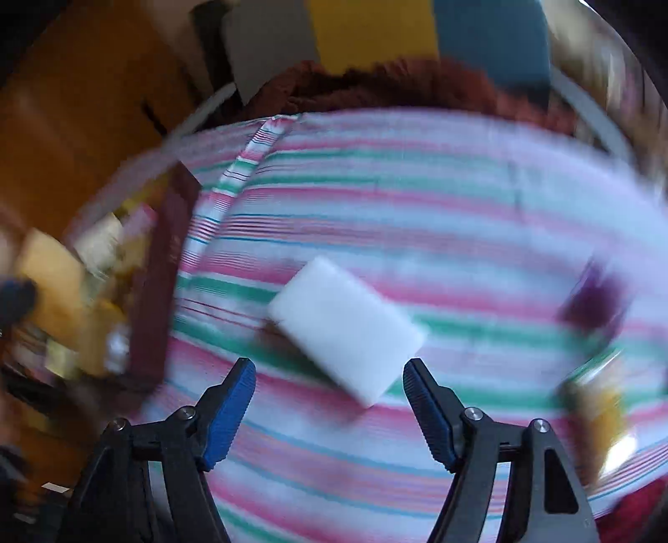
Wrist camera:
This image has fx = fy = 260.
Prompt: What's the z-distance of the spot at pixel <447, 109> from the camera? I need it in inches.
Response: approximately 11.3 in

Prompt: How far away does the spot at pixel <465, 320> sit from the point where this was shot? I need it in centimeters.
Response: approximately 16.2 cm

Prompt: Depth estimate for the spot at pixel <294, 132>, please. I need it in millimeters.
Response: approximately 316 mm

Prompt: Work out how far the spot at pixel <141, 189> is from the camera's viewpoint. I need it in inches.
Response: approximately 11.4 in

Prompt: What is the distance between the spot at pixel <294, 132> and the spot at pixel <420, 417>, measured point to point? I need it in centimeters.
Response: approximately 37.1 cm

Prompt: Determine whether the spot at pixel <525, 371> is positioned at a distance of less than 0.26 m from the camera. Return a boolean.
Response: true

